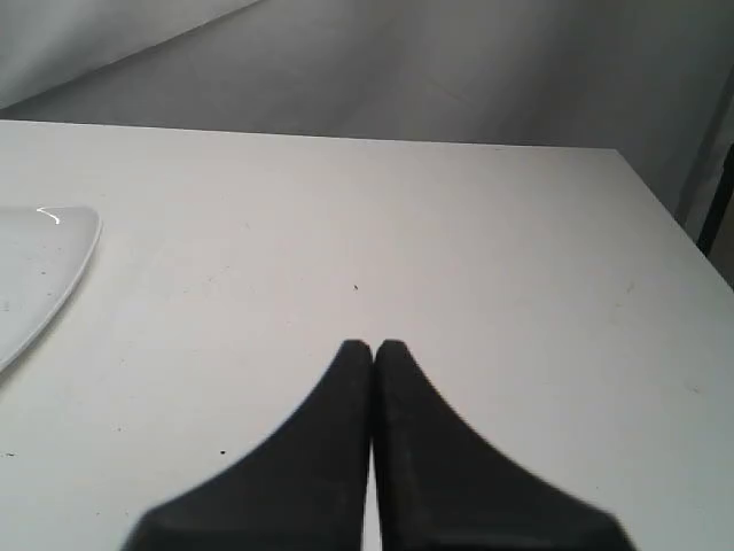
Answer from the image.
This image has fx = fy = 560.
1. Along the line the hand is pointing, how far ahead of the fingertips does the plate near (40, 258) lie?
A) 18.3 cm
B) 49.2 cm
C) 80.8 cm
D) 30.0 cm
D) 30.0 cm
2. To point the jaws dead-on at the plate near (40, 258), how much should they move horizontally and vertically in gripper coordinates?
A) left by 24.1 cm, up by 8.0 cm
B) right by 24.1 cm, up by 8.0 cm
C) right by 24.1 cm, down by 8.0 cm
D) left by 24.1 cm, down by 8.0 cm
D) left by 24.1 cm, down by 8.0 cm
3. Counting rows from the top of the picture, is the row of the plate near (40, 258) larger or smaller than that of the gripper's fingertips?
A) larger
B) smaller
B) smaller
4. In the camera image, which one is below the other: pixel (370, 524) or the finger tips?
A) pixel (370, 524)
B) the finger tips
A) pixel (370, 524)
